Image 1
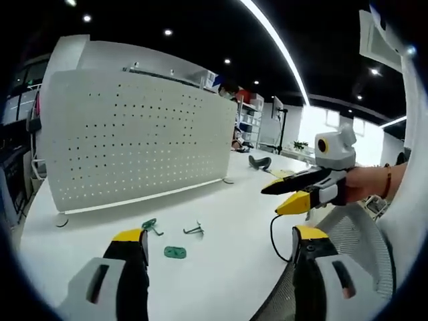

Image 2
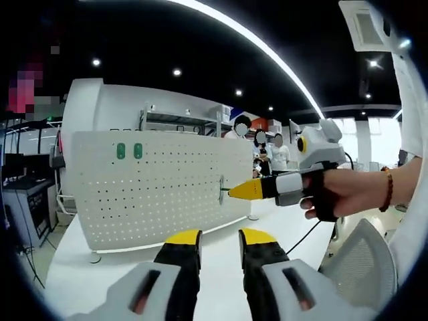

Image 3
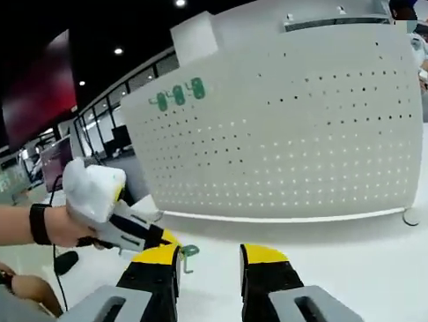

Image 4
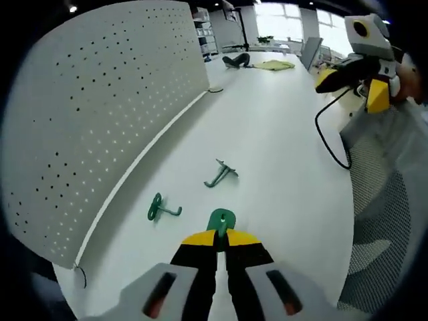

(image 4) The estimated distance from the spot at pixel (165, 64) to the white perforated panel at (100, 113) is 20.4 centimetres.
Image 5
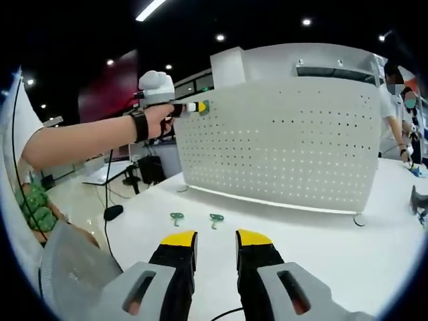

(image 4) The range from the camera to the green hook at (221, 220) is 12.5 centimetres.
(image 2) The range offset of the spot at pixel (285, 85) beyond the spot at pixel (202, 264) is 278.4 centimetres.
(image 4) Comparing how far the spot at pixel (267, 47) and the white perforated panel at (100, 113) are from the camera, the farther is the spot at pixel (267, 47).
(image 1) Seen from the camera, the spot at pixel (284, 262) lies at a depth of 22.9 centimetres.
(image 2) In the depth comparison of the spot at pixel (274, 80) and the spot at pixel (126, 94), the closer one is the spot at pixel (126, 94).
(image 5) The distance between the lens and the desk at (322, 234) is 24.6 centimetres.
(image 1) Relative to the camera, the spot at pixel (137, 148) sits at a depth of 34.5 centimetres.
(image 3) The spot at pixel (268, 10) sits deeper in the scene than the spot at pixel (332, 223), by 170.4 centimetres.
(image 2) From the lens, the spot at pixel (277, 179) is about 15.6 centimetres away.
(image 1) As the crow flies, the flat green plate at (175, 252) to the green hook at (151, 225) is 9.8 centimetres.
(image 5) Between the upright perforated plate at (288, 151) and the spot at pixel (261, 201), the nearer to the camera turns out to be the upright perforated plate at (288, 151).
